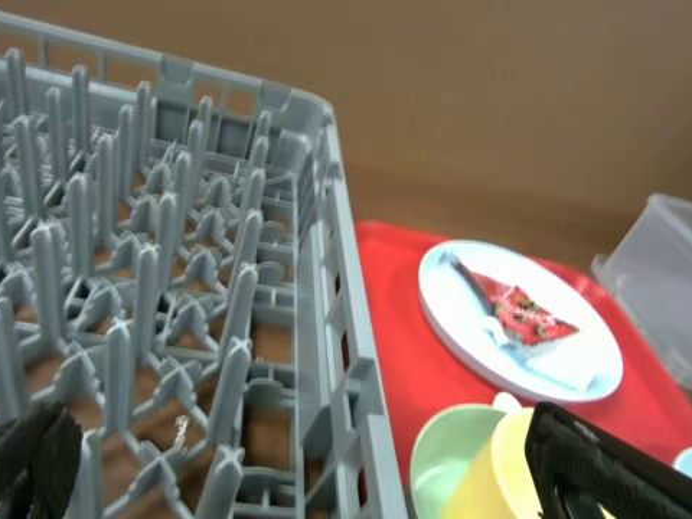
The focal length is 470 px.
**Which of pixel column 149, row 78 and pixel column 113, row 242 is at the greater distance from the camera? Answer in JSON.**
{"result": "pixel column 149, row 78"}

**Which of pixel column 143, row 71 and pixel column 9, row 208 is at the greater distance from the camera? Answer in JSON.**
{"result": "pixel column 143, row 71"}

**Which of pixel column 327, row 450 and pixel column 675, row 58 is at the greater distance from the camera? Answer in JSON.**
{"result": "pixel column 675, row 58"}

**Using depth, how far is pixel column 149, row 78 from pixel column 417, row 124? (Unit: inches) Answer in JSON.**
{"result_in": 13.5}

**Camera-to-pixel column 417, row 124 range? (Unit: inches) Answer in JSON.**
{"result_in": 24.6}

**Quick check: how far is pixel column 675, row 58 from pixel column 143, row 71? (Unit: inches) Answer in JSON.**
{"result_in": 25.0}

